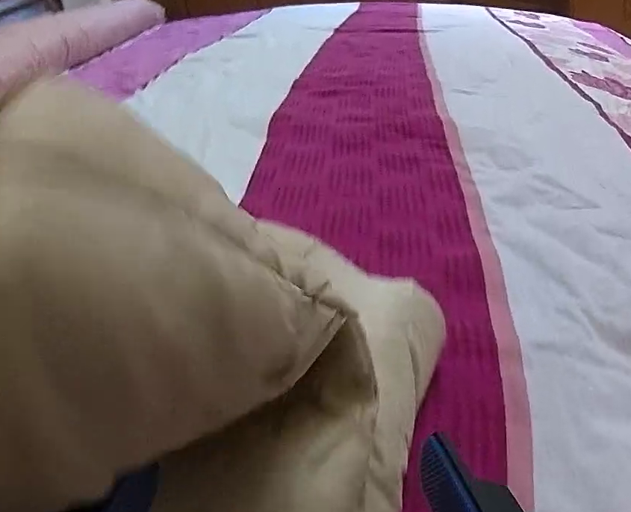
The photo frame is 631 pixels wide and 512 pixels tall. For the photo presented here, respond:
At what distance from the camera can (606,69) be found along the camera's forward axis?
64.4 cm

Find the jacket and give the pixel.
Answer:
(72, 337)

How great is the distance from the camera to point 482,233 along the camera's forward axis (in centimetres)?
30.1

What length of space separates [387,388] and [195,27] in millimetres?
1387

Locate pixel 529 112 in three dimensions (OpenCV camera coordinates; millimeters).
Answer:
(242, -171, 461)

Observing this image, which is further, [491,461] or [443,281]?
[443,281]

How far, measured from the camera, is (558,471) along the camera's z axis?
0.16 m

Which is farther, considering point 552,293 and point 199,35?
point 199,35

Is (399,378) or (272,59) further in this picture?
(272,59)

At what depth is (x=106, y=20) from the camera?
119.7 centimetres

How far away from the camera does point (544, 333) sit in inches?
8.80

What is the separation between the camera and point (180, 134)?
19.57 inches

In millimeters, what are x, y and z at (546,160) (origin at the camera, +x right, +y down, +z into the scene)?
(209, -94, 371)

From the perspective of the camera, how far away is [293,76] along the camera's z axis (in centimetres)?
62.5

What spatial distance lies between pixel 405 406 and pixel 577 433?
95 mm

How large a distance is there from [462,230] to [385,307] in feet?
0.50

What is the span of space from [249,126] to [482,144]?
9.66 inches

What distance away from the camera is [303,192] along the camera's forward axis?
1.206ft
